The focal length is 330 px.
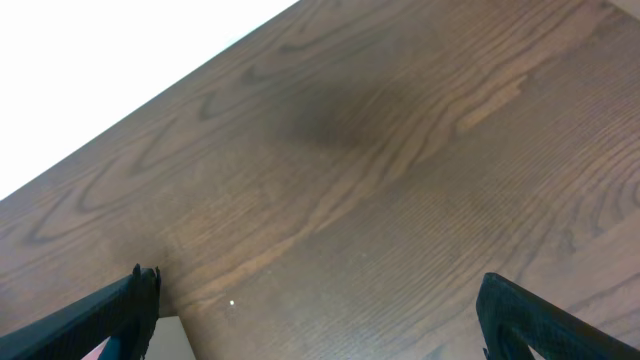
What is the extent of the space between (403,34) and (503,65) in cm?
14.7

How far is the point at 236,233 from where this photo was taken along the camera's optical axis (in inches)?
17.26

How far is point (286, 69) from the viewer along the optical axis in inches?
20.11

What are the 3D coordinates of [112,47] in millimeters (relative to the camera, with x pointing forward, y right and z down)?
(455, -289, -186)

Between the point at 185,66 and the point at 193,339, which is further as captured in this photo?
the point at 185,66

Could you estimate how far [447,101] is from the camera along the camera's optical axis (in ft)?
1.438

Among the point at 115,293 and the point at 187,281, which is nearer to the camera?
the point at 115,293

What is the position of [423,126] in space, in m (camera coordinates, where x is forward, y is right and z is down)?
(0.434, 0.142, -0.070)

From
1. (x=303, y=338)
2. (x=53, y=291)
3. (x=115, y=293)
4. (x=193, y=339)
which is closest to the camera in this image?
(x=115, y=293)

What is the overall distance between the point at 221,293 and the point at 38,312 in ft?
0.929

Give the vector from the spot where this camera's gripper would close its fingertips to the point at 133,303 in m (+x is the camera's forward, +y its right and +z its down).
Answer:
(-0.011, -0.047, -0.002)

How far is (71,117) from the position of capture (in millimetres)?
501

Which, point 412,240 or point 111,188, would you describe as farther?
point 111,188

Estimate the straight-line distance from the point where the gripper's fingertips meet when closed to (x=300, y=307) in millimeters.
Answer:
321

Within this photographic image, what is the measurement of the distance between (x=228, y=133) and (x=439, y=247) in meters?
0.336

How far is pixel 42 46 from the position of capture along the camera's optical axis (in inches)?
16.21

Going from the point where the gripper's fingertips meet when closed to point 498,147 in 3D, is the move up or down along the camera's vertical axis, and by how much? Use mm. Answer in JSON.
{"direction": "up", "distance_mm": 74}

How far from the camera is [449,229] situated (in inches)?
15.18

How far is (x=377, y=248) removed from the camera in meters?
0.395

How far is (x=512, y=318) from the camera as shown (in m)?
0.080

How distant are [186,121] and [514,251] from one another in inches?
19.29

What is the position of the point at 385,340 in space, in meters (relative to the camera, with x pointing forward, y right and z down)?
(0.362, 0.077, 0.181)

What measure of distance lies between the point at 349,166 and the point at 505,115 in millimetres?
211

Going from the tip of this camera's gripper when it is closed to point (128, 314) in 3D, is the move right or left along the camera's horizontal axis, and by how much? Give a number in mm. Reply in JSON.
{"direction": "left", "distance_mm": 47}

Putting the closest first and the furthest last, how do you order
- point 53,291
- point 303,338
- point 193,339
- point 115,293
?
point 115,293 < point 303,338 < point 193,339 < point 53,291

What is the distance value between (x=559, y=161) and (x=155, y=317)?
1.472 feet

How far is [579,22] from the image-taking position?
0.436 metres
